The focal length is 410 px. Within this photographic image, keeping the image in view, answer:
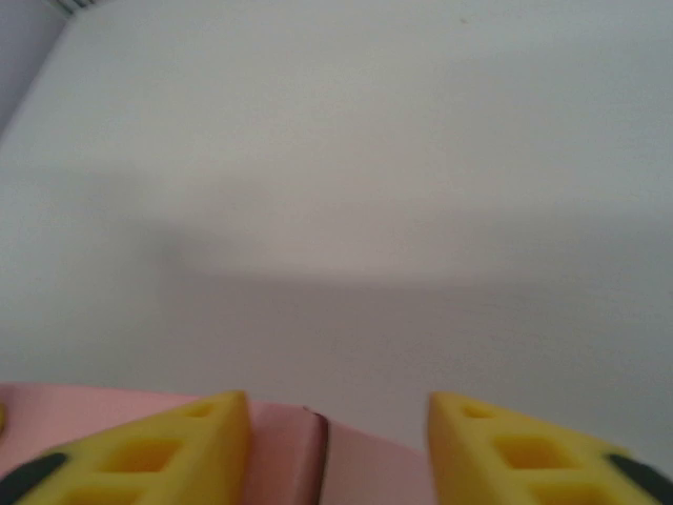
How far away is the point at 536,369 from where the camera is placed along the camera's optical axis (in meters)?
0.160

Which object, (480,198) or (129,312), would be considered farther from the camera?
(129,312)

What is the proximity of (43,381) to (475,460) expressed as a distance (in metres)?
0.343

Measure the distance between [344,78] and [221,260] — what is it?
5.78 inches

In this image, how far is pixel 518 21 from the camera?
229mm

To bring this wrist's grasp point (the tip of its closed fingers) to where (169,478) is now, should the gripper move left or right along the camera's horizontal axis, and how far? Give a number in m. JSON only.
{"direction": "left", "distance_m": 0.025}

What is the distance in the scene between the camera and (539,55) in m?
0.215

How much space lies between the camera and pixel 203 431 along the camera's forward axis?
7.1 centimetres

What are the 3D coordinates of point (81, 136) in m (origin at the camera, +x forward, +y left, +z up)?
(0.431, 0.272, 0.123)

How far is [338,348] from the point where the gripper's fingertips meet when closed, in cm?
11.0

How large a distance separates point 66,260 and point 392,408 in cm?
31.7

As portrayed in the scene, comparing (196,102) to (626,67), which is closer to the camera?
(626,67)

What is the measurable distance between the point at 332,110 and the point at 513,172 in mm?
127

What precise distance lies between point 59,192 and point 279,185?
277mm

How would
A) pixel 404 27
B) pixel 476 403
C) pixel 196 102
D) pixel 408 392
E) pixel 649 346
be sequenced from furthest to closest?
pixel 196 102
pixel 404 27
pixel 408 392
pixel 649 346
pixel 476 403

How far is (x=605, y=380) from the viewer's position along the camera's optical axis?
14.9cm

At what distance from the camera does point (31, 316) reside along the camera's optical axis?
345 mm

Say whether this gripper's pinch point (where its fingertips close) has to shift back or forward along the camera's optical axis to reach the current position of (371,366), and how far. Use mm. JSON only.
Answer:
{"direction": "forward", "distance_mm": 98}

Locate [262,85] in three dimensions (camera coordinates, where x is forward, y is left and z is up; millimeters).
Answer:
(317, 59, 129)

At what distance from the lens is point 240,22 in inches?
14.59

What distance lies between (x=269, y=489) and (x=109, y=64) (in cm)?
53.1

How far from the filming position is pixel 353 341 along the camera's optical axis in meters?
0.201

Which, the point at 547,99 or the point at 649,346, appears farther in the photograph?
the point at 547,99

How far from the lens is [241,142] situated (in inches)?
11.89

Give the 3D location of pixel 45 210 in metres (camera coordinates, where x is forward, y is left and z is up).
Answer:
(0.405, 0.291, 0.041)

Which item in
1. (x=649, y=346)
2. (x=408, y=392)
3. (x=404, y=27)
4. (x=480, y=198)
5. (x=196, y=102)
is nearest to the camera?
(x=649, y=346)

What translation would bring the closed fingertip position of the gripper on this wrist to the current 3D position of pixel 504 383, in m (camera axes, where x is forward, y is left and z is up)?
(0.070, -0.065, -0.017)
